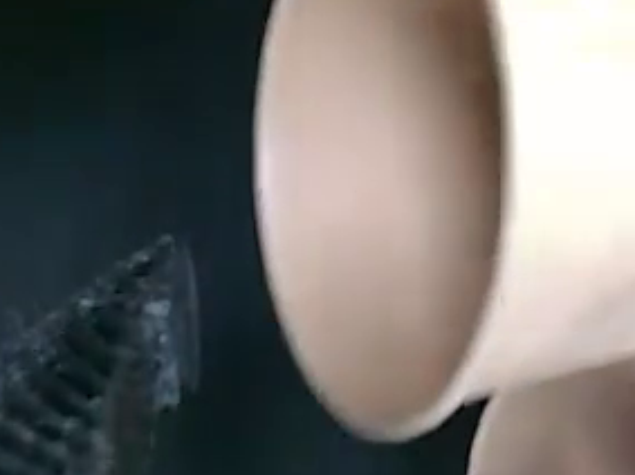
Operator: i need the depth for pixel <223, 211>
Report lengths in metres. Answer in a sentence.
Robot: The camera sees pixel <223, 211> at a depth of 0.17 m.
Operator: Give the depth of pixel <45, 115> relative to the camera. Report lengths in metres. Answer in a sentence.
Robot: The camera sees pixel <45, 115> at a depth of 0.16 m.
Operator: What's the depth to pixel <405, 249> (metres)? Answer in a sentence.
Robot: From the viewpoint of this photo, pixel <405, 249> is 0.17 m away.
Operator: What's the z-distance of pixel <413, 209> from the camera (metres)? Answer in a sentence.
Robot: Pixel <413, 209> sits 0.17 m from the camera.
Operator: distance camera pixel <243, 131>
Report lengths in metres. Answer in a sentence.
Robot: The range from the camera to pixel <243, 131> is 0.17 m.
Operator: Does pixel <52, 101> lie beyond 0.3 m of the camera?
Robot: no
